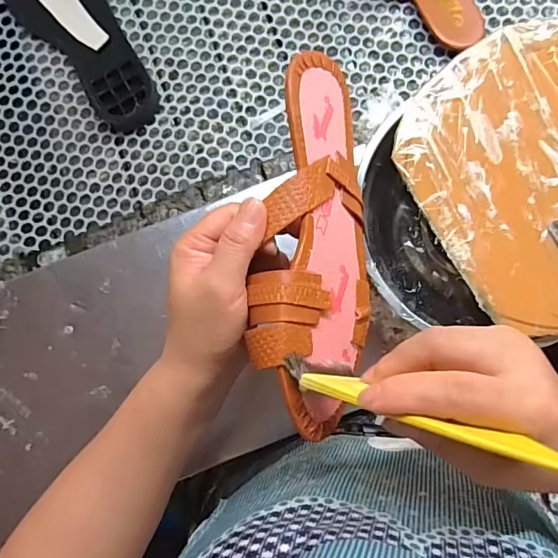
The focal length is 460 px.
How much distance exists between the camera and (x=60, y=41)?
539mm

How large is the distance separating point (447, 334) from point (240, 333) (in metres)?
0.122

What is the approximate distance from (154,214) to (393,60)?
29.8 cm

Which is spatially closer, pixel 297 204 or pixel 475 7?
pixel 297 204

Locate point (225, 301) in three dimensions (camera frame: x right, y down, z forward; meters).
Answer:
(-0.029, 0.013, 0.271)

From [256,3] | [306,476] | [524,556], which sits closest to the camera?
[524,556]

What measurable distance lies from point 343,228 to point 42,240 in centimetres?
34.7

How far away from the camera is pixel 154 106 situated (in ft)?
1.653

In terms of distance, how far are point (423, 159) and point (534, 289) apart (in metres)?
0.135

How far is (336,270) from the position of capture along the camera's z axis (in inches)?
11.74

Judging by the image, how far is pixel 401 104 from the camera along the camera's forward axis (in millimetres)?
375

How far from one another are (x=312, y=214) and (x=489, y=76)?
208 mm

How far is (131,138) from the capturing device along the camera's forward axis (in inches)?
19.99

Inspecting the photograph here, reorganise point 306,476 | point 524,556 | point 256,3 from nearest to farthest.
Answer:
1. point 524,556
2. point 306,476
3. point 256,3

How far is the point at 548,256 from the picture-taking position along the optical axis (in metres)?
0.339

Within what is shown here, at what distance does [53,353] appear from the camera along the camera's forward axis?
0.477 m

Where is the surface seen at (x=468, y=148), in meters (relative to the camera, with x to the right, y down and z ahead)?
(0.155, -0.105, 0.360)

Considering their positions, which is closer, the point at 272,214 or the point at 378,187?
the point at 272,214

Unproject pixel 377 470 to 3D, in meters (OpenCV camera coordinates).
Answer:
(0.070, 0.134, 0.316)

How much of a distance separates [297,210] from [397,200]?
0.167 meters

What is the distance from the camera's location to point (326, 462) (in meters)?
0.330

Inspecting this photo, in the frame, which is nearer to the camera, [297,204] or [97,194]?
[297,204]

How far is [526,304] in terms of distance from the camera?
1.109 feet
